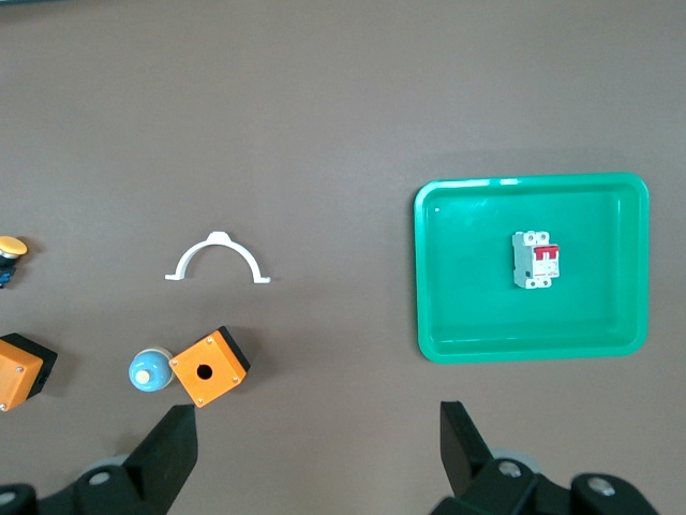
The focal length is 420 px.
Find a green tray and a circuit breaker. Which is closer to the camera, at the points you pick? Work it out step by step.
Green tray: at (461, 311), depth ≈ 62.0 cm
Circuit breaker: at (535, 260), depth ≈ 55.0 cm
Comparison: 55.0 < 62.0
Closer: circuit breaker
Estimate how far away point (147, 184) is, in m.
0.608
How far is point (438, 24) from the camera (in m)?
0.587
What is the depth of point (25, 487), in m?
0.100
